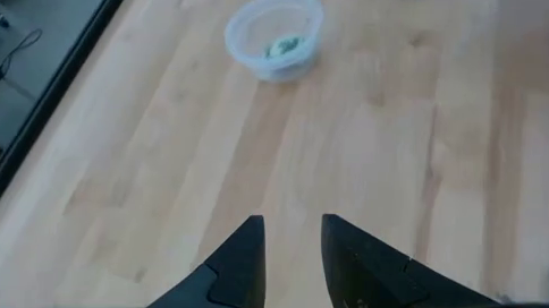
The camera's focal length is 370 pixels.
the spot at pixel <533, 160> depth estimate: 30 centimetres
which farther the spot at pixel <153, 114> or the spot at pixel <287, 56>: The spot at pixel <153, 114>
sensor-to-spot at pixel <293, 301> distance: 30 centimetres
